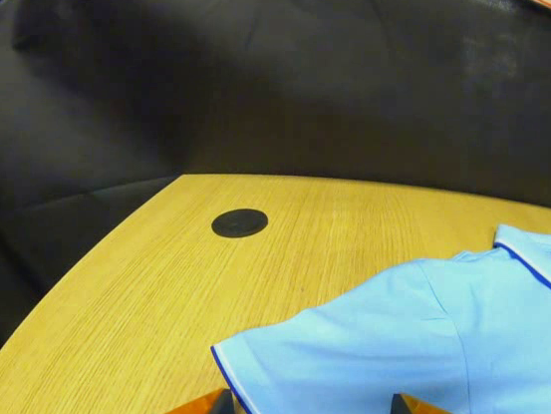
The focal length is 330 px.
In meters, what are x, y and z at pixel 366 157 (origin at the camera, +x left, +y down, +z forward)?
(-0.107, -0.072, 0.374)

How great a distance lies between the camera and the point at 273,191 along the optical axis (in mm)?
372

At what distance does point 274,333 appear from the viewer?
0.16 m

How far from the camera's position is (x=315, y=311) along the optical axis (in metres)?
0.17

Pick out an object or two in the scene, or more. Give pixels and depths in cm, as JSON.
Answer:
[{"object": "light blue shirt", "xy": [506, 366], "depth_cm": 12.1}, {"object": "wooden table", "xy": [147, 306], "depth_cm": 19.2}]

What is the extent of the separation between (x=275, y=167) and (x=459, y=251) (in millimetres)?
252

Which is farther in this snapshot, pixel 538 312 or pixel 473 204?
pixel 473 204

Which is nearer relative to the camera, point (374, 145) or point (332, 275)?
point (332, 275)

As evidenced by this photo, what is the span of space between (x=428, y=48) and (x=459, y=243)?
0.793 ft

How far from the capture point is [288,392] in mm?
122

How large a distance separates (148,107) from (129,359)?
35.4cm

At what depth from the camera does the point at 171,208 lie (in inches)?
13.52

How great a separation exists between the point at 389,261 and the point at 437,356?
108 millimetres

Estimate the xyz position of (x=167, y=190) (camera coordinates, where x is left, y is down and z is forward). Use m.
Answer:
(0.140, -0.030, 0.403)

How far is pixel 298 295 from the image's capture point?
202 mm

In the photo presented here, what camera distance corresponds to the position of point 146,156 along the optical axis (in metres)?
0.42

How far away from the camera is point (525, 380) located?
0.355 ft

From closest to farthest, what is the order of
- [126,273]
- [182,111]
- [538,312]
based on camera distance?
1. [538,312]
2. [126,273]
3. [182,111]
